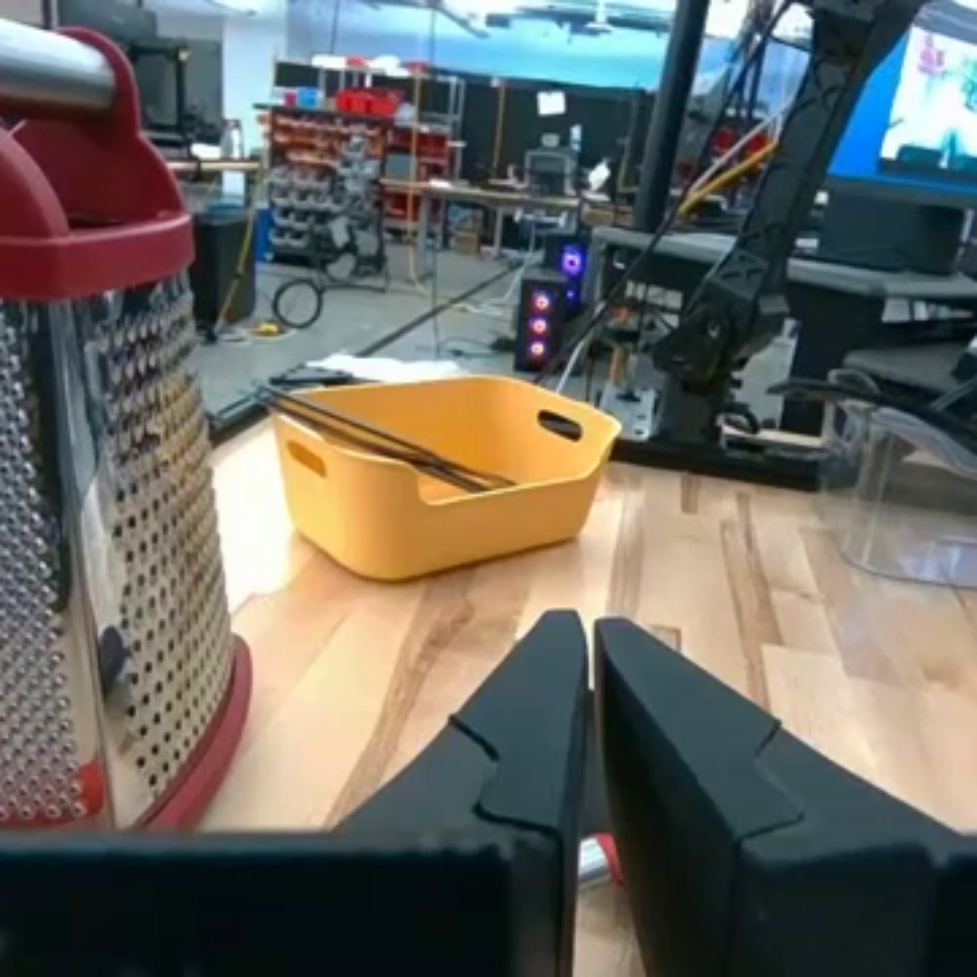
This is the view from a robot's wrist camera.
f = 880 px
How far ahead along the tool axis is the handle @ (52, 80) from the TCP?
Options: 12 centimeters | 19 centimeters | 29 centimeters | 46 centimeters
=> 19 centimeters
Tell me whether the handle @ (52, 80) is left or right of the end effector.
Options: right | left
=> left
In the wrist camera, up or down from the end effector centerline, how far is the handle @ (52, 80)?
Options: down by 8 centimeters | up by 8 centimeters
=> up by 8 centimeters
